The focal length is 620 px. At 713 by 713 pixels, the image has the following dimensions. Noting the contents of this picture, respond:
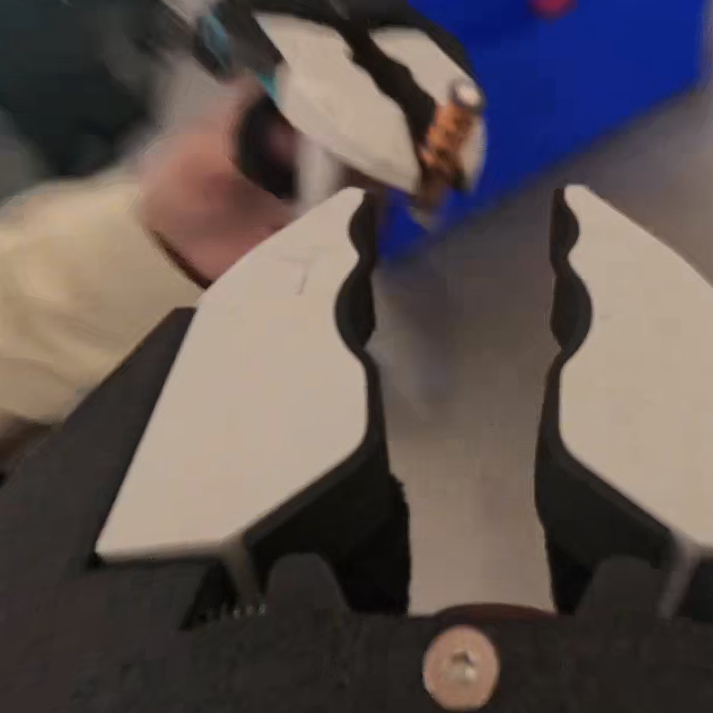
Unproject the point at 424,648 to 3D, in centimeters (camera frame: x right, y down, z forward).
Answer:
(0.6, 2.3, 5.6)

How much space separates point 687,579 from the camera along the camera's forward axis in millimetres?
63

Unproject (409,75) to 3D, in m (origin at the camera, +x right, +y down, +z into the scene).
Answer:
(0.018, -0.096, 0.195)

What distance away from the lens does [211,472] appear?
7.6 cm

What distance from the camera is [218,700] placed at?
0.183 feet

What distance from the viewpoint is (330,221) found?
0.366ft

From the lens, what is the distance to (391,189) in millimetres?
359

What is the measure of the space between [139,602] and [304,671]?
0.019 metres

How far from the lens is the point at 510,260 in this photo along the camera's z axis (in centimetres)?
35.9

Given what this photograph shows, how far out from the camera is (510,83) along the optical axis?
0.328 m

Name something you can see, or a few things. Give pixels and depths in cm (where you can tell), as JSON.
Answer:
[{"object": "blue bin", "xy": [562, 14]}, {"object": "battery", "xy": [450, 134], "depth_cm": 15.3}]

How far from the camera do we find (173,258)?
346 millimetres
